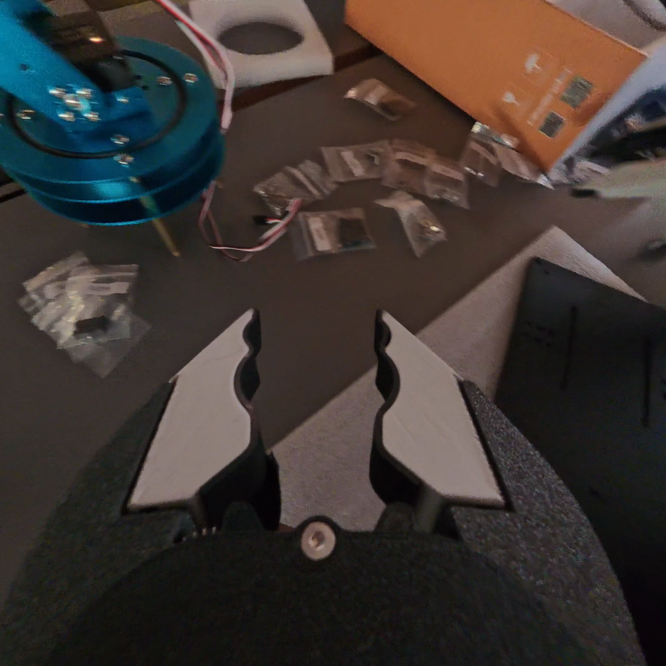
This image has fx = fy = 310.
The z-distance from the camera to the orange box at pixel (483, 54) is 0.276 m.
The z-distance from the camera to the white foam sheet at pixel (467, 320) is 0.222 m.
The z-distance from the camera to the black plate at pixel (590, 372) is 0.213 m.
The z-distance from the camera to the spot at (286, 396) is 0.190 m.
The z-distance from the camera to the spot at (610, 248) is 0.267 m.
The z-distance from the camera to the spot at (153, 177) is 0.162 m.
